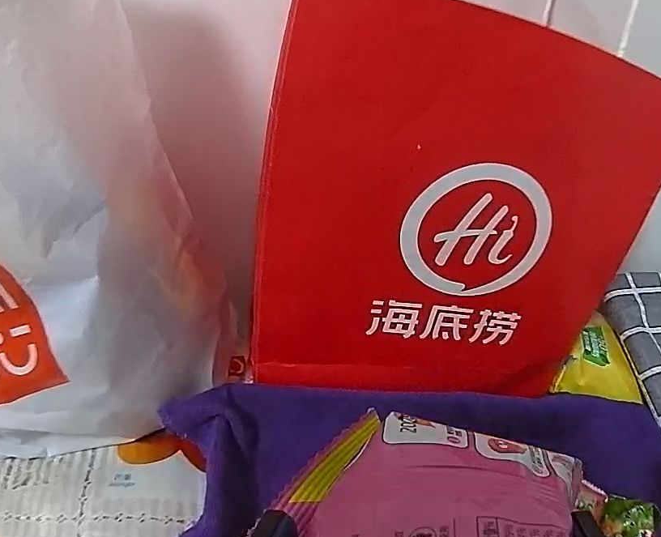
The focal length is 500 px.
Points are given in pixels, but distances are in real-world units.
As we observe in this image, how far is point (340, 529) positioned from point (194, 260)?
22.2 cm

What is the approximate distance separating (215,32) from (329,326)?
196mm

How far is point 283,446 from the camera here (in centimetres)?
29.6

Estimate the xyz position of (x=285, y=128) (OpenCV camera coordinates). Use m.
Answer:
(-0.022, -0.063, 0.218)

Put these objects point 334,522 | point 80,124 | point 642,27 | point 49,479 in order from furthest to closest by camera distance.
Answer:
point 642,27, point 49,479, point 80,124, point 334,522

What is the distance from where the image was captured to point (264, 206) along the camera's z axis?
9.54 inches

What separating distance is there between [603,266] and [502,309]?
73mm

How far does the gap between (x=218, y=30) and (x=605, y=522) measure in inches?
14.97

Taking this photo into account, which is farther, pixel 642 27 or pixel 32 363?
pixel 642 27

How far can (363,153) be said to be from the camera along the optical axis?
23.0cm

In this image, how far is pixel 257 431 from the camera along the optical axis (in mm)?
294

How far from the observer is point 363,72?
0.680ft

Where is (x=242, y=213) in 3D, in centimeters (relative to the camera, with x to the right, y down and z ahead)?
(-6.3, -4.0, 35.0)

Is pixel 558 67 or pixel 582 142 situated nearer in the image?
pixel 558 67

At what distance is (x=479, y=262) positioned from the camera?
0.885 feet

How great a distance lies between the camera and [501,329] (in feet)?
0.987

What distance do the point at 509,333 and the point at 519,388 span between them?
6.2cm

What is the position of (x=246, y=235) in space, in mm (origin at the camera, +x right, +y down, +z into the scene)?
(-61, -25, 360)

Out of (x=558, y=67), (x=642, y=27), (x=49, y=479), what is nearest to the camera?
(x=558, y=67)

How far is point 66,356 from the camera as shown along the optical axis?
22.4 cm

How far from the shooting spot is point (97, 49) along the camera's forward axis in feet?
0.601

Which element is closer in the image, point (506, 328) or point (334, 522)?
point (334, 522)

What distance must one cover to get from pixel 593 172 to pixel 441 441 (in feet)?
0.651
